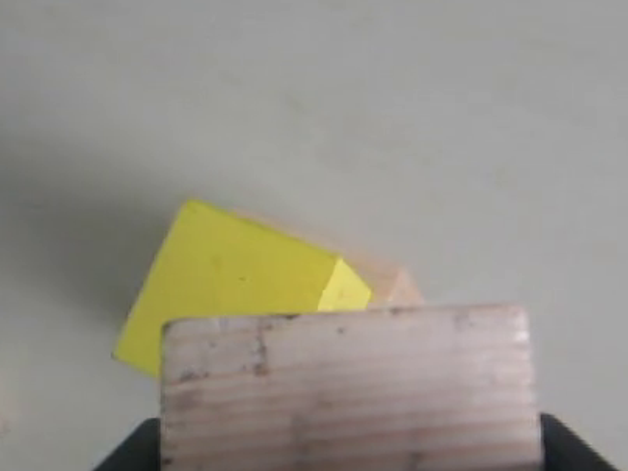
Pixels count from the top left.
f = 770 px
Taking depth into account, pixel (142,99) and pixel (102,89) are 2.7 cm apart.
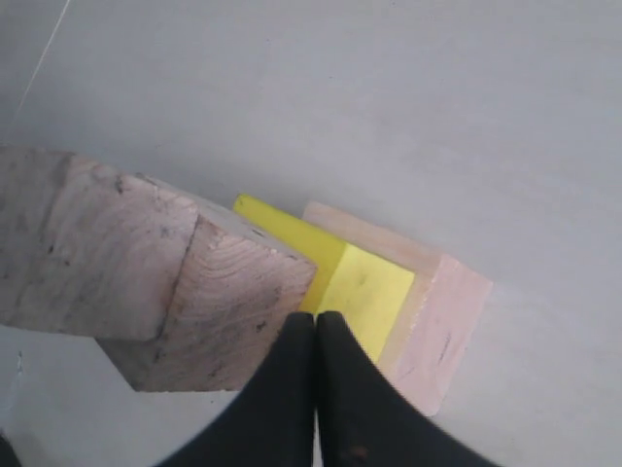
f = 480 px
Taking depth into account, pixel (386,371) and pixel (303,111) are 23.5 cm apart.
